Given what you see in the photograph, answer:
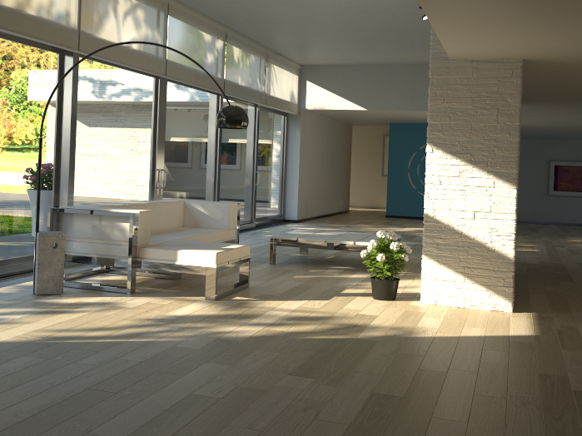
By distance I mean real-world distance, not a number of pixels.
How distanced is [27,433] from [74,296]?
9.49ft

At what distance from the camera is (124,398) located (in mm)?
3279

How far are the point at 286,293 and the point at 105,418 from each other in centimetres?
330

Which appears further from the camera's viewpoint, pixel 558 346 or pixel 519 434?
pixel 558 346

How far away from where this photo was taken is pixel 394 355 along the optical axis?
4.30 metres

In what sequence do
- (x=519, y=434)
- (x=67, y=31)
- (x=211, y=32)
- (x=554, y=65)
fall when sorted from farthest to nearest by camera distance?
(x=211, y=32) > (x=67, y=31) > (x=554, y=65) > (x=519, y=434)

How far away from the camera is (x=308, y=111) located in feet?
48.2

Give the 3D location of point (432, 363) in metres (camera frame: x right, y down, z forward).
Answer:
(0.77, 0.79, 4.17)

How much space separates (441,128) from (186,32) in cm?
445

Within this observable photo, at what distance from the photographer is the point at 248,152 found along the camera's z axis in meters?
12.1

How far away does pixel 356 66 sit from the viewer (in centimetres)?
1383

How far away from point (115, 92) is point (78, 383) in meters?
4.88

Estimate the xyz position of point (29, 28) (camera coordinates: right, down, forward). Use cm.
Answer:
(-226, -163, 618)

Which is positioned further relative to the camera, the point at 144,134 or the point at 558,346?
the point at 144,134

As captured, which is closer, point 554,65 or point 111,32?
point 554,65

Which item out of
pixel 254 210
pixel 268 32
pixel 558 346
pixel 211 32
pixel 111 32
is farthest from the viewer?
pixel 254 210

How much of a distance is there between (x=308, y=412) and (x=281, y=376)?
1.76ft

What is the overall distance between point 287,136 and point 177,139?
205 inches

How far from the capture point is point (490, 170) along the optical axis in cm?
582

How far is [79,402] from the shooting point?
3.19 metres

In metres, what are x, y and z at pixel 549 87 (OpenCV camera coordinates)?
(2.58, -1.31, 7.48)

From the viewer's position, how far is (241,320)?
16.5 feet

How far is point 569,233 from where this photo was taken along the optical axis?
48.2 feet
